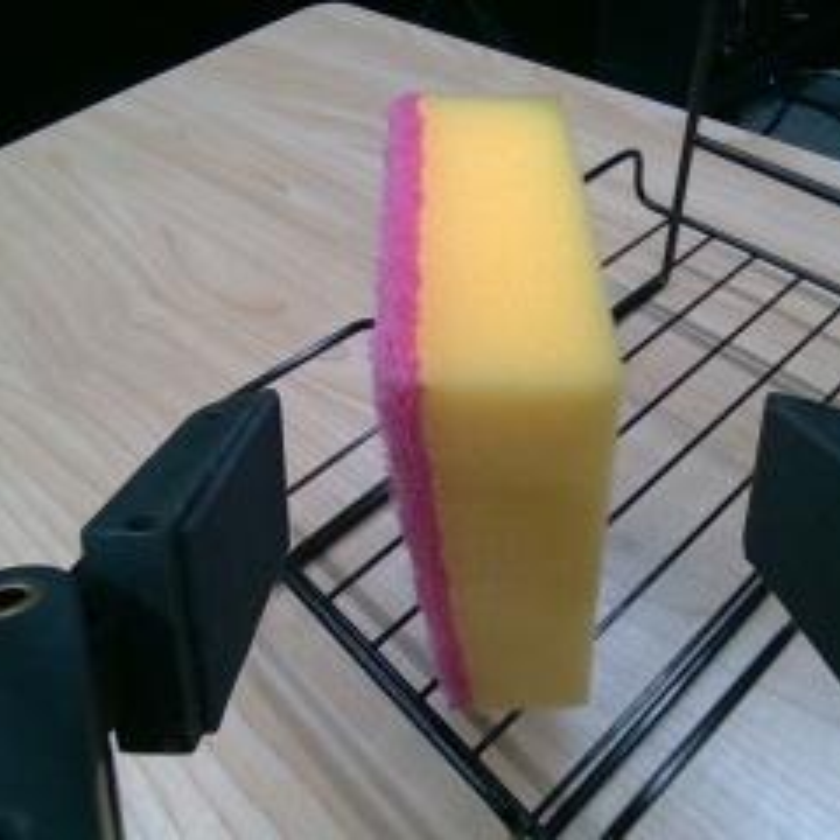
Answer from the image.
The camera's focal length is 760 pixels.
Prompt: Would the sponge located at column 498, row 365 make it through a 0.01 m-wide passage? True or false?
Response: false

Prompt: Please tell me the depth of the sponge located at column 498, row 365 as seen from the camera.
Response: 9 cm

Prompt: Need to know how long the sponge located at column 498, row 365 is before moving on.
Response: 12 cm

